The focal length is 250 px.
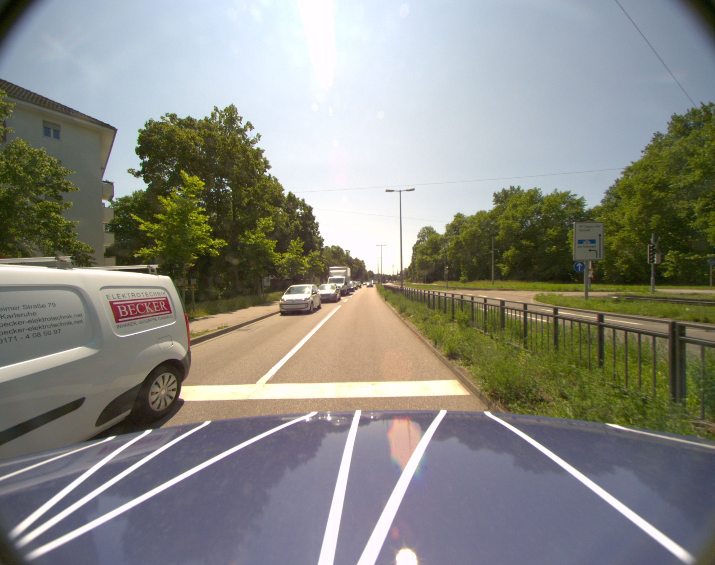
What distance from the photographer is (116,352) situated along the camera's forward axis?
8.14ft

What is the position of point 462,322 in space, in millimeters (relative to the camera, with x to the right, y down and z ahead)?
(2827, 1006, 6843)

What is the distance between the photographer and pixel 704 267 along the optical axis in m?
29.0

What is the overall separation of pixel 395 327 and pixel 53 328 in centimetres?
790

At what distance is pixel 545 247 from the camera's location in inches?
2227

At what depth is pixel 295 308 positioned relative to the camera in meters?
12.2

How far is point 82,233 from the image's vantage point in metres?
19.6

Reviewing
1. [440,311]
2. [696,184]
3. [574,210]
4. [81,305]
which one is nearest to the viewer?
[81,305]

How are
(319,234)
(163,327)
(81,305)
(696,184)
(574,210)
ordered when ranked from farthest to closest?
(574,210) > (319,234) > (696,184) > (163,327) > (81,305)

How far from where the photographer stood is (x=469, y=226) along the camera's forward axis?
75905mm

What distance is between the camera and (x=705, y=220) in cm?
2910

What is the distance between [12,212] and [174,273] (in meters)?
52.1

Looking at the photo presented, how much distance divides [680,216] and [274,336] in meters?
49.9

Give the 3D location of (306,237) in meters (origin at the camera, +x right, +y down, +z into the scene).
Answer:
(-9.25, -8.44, 44.38)

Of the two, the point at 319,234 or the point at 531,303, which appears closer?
the point at 531,303

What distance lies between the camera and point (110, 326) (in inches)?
98.1

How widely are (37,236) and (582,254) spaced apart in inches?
1036

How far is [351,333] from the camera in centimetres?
806

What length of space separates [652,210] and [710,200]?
4912mm

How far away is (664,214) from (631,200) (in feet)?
13.0

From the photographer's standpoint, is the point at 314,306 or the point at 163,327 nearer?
the point at 163,327

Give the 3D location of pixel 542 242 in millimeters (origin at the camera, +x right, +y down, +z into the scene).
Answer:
(41217, -9519, 56341)
